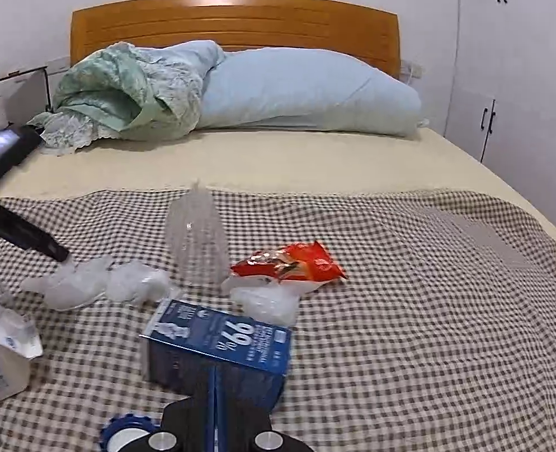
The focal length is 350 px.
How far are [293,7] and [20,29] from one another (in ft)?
4.858

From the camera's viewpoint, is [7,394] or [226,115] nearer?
[7,394]

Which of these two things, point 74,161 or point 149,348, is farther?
point 74,161

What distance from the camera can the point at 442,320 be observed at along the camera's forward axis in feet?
1.372

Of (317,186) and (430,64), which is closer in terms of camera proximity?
(317,186)

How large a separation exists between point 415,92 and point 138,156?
102.1 centimetres

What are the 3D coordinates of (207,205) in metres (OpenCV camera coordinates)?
(-0.089, -0.027, 0.437)

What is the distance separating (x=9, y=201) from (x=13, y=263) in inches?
9.68

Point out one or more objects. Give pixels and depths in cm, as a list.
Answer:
- brown checked blanket (414, 339): 37.8 cm
- red snack bag (288, 261): 44.9 cm
- dark blue carton (218, 348): 27.3 cm

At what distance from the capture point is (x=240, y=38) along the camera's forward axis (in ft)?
5.198

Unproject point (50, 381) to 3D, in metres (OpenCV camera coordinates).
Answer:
(-0.221, 0.148, 0.259)

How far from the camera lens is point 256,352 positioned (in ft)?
0.920

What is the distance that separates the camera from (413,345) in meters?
0.369

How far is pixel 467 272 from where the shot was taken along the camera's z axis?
20.36 inches

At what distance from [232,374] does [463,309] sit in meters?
0.356

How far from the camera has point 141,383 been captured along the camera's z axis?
283 millimetres

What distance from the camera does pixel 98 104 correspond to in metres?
0.890

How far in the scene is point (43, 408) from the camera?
9.12 inches
